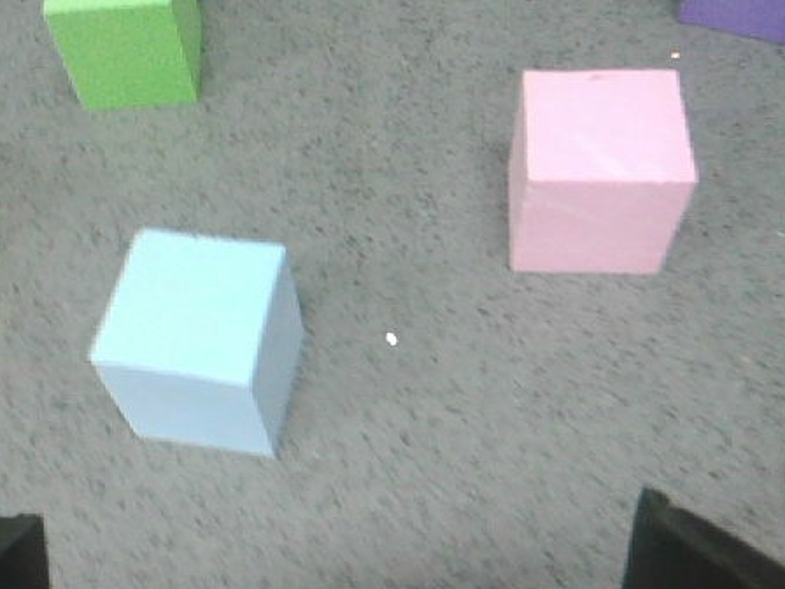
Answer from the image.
Prompt: In a horizontally flipped copy of this image, which side of the purple cube at (771, 13) would the blue block at (198, 340) be on, left or right?
1) right 2) left
Response: 1

Prompt: Someone behind the camera is looking at the purple cube at (771, 13). Which way should they turn their head to see the blue block at (198, 340), right or left?
1) left 2) right
Response: 1

Prompt: Sweeping your gaze down the frame from its upper edge, which would you notice first, the blue block at (198, 340) or the purple cube at (771, 13)?
1) the purple cube 2) the blue block
Response: 1

Prompt: With y measured downward from the top of the image, whose center has the higher y number, the blue block at (198, 340) or the purple cube at (771, 13)?
1) the purple cube 2) the blue block
Response: 2

